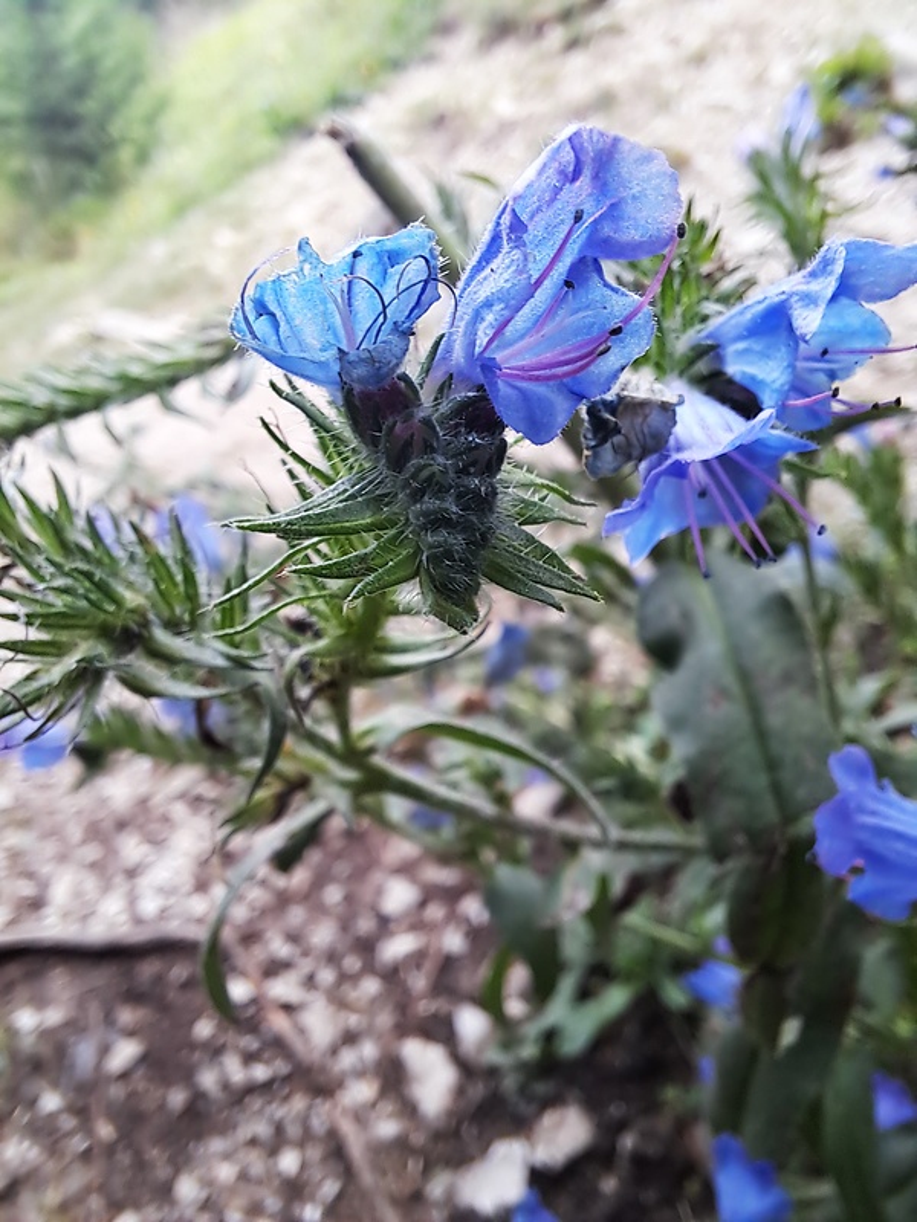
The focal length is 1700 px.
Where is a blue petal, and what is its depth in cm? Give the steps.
Location: (343, 309)
Edges: (246, 347), (436, 271)
Size in the image = √((436 − 246)² + (347 − 271)²) = 205 px
Actual size ≈ 1.5 cm
Distance from the camera = focal length × actual size ÷ size in the image = 1700 × 1.5 ÷ 205 = 12.4 cm
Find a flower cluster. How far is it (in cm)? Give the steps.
Location: (500, 297)
Edges: (262, 355), (674, 235)
Size in the image = √((674 − 262)² + (355 − 235)²) = 429 px
Actual size ≈ 3.2 cm
Distance from the camera = focal length × actual size ÷ size in the image = 1700 × 3.2 ÷ 429 = 12.7 cm
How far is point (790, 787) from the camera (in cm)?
18.4
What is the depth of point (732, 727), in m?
0.188
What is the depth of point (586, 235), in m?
0.128
